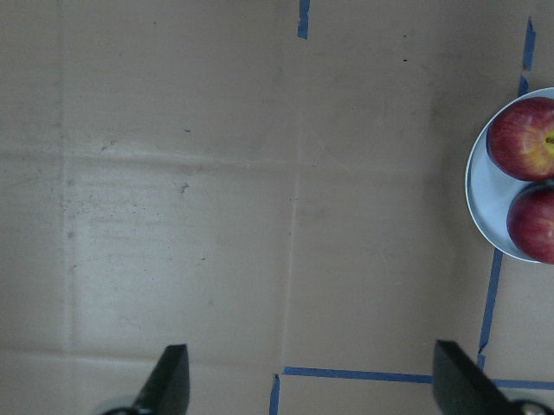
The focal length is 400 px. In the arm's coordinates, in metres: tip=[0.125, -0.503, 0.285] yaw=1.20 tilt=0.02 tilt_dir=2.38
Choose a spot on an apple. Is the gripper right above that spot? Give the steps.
Apple: at (520, 134)
Going straight down, the gripper lands at: (290, 238)
Gap right in the picture ≈ 0.205 m
Gap up in the picture ≈ 0.101 m
Picture right, in the arm's axes = (cos(yaw), sin(yaw)) = (cos(1.20), sin(1.20)) = (0.362, 0.932)
Picture up, in the arm's axes = (-sin(yaw), cos(yaw)) = (-0.932, 0.362)
Move = gap right * picture right + gap up * picture up = 0.205 * (0.362, 0.932) + 0.101 * (-0.932, 0.362) = (-0.020, 0.228) m
Target = tip + move = (0.125, -0.503) + (-0.020, 0.228) = (0.105, -0.275) m
Length of the move = sqrt((-0.020)^2 + 0.228^2) = 0.229 m
Lined up (within 0.02 m)? 0.229 >= 0.02, so no
